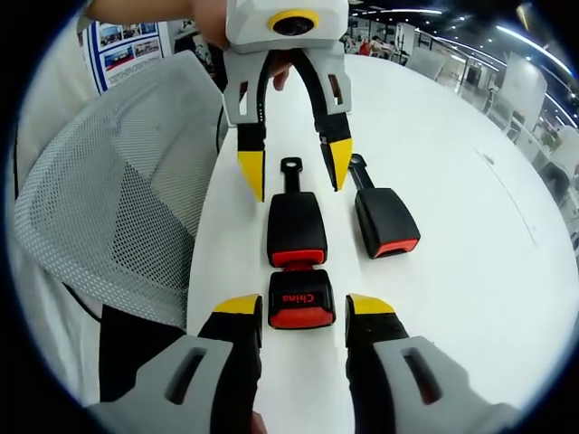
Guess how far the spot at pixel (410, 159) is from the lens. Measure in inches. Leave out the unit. 10.0
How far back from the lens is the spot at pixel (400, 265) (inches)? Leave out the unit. 6.7
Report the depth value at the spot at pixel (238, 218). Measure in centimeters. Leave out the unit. 20.9
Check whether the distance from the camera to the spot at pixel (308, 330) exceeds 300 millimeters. no
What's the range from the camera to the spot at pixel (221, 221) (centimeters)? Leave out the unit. 20.6
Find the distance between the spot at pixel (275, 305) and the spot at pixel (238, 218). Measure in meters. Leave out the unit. 0.115
